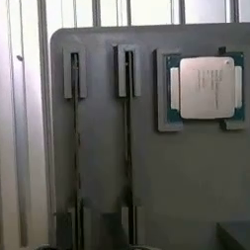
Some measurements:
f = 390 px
what is distance of point (x=106, y=88) to the camera
Measure in centimeters. Roughly is fine. 28
need distance the ram seen at (x=76, y=152) to point (x=205, y=53)
Measure in centimeters. Roughly is fine. 12
Find the depth of the ram seen at (x=76, y=152). Measure in centimeters. Roughly is fine. 28
Depth reading at point (x=194, y=55)? Measure in centimeters. Roughly is fine. 29
What distance is point (x=221, y=239) from the camera at? Measure in centimeters. Roughly is fine. 30
How far is it from point (x=152, y=182) over to point (x=106, y=88)? Measure in centimeters. Roughly is fine. 8
camera to point (x=205, y=53) distance pls
Measure in centimeters. Roughly is fine. 29
